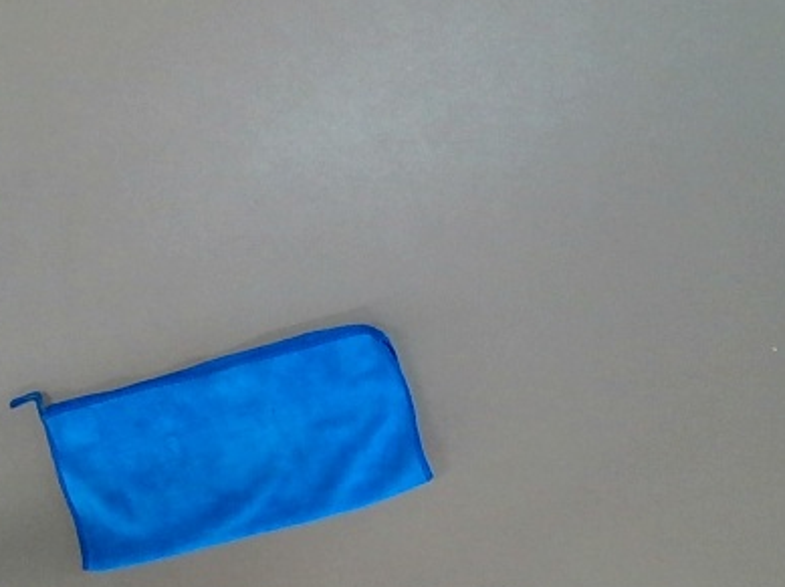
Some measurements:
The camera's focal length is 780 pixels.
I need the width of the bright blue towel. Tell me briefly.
Something like 14.9 centimetres.
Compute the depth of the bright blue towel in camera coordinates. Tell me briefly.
Somewhere near 63.7 centimetres.
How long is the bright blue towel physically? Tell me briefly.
29.5 centimetres end to end.
